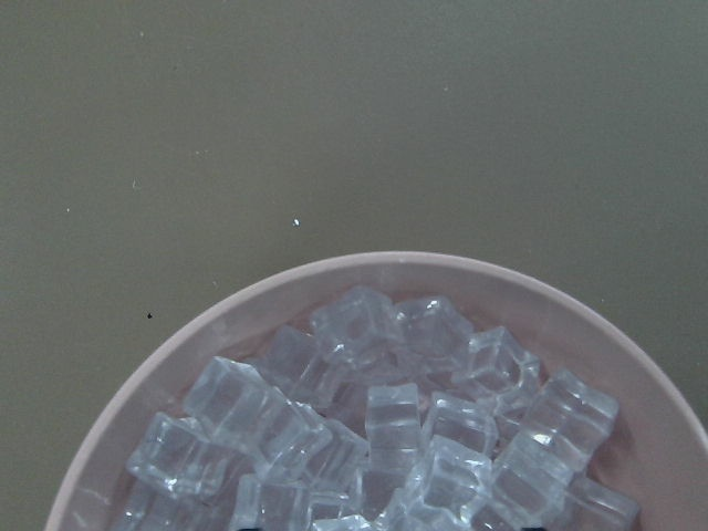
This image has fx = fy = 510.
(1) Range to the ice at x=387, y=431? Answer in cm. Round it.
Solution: 19cm.
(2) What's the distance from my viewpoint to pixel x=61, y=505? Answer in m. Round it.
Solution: 0.14m.
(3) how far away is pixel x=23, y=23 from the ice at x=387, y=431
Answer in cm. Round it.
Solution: 27cm.
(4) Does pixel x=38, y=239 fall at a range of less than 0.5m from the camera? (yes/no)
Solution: Yes.
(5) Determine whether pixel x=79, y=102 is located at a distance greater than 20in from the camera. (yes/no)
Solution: No.
